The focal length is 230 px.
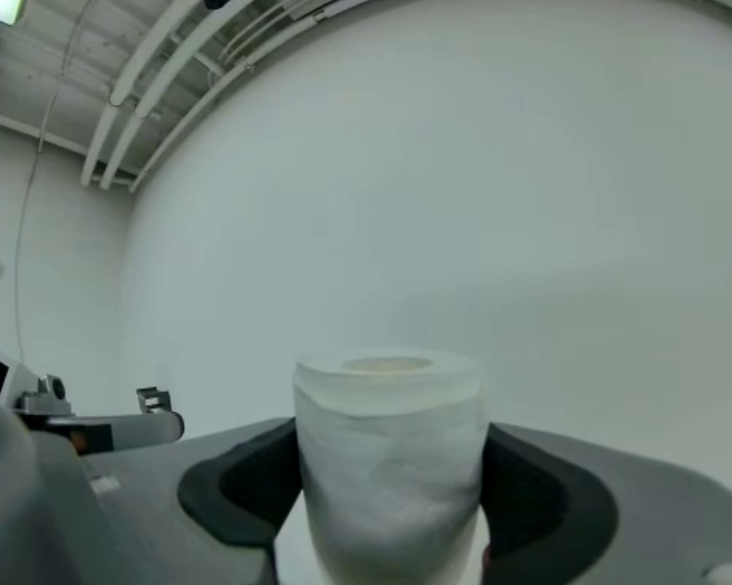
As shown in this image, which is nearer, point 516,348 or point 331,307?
point 516,348

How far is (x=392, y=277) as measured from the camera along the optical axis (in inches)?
16.68

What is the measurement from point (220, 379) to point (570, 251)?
87.7 centimetres

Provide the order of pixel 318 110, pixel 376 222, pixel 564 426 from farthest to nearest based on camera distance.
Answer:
pixel 318 110 > pixel 376 222 > pixel 564 426

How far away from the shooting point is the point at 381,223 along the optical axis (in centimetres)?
45.0

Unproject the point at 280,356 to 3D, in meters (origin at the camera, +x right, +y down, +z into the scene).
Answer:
(-0.197, 0.145, 0.510)

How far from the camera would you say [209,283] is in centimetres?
68.0

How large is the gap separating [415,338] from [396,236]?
0.19 m

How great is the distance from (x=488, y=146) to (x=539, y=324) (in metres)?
0.34

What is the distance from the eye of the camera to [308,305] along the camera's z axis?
1.623 feet

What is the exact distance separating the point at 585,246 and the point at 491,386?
27.9cm

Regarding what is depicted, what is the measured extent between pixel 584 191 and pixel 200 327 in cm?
103.3

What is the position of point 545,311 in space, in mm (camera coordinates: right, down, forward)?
(280, 27, 306)

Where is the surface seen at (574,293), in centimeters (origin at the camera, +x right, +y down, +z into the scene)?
(32.7, -0.4, 28.9)

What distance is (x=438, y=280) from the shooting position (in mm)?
387

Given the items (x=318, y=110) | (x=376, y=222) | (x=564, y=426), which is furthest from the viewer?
(x=318, y=110)

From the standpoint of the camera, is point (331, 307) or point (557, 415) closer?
point (557, 415)

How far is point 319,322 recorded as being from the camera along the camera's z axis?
47.7 cm

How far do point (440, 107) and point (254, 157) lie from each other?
58.5 centimetres

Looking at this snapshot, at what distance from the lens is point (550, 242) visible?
12.43 inches

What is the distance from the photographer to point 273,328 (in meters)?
0.53

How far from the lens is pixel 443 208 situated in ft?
1.32

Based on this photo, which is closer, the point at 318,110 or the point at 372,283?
the point at 372,283
